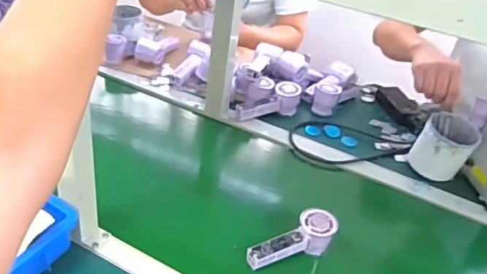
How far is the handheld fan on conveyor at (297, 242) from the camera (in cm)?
78.9
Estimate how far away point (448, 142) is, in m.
0.92
